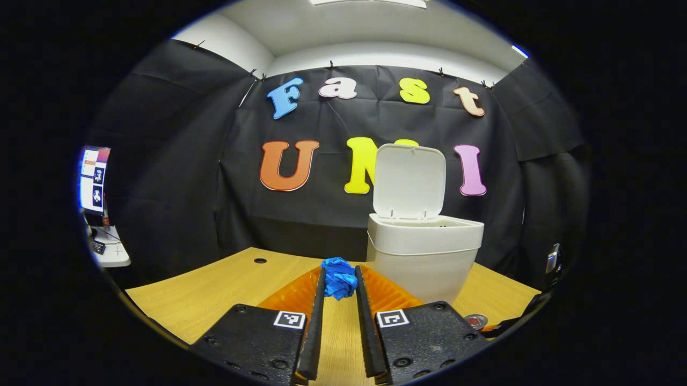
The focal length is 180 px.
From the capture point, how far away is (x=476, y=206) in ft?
2.10

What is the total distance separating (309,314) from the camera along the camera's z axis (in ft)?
0.23

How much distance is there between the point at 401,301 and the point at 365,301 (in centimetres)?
2.2

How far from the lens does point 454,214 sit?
0.66 m

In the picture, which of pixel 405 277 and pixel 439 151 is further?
pixel 439 151

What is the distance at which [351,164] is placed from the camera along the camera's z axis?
0.74 metres

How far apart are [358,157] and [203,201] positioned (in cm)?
77.9

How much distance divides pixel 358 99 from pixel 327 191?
589 millimetres

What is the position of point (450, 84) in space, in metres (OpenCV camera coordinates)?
(0.716, -0.852, 0.716)

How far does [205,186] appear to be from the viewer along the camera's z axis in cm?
63.2

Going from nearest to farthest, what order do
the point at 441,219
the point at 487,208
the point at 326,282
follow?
the point at 326,282, the point at 441,219, the point at 487,208

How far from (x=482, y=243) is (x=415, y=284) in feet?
2.34

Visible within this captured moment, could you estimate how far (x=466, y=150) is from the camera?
0.66m

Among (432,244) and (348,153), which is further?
(348,153)

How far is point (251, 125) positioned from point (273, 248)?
0.75 meters

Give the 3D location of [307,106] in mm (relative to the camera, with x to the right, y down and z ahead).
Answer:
(-190, -564, 794)

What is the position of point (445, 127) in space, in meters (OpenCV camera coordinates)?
(0.537, -0.418, 0.704)

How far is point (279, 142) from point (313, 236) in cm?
54.0

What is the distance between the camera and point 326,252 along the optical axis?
0.71 meters

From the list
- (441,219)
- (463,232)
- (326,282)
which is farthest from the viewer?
(441,219)

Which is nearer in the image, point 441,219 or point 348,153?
point 441,219

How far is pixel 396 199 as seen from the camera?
388mm

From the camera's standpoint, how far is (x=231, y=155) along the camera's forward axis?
72.6cm
